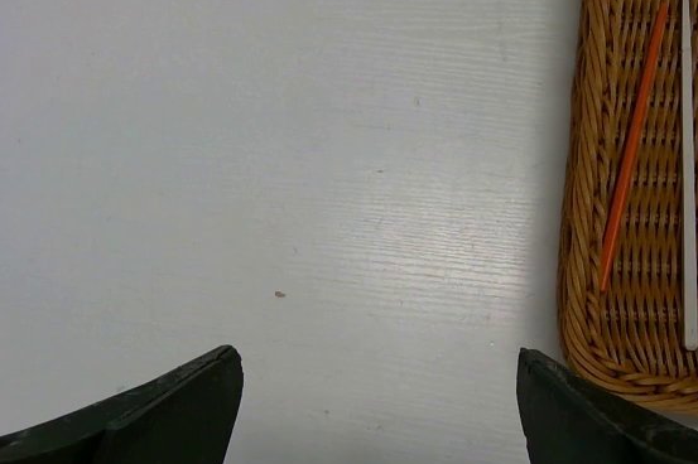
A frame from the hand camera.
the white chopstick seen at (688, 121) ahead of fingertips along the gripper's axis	191 millimeters.
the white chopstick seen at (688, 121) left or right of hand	Right.
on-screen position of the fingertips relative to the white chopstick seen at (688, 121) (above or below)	Below.
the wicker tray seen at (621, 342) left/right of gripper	Right.
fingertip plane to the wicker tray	84 millimeters.
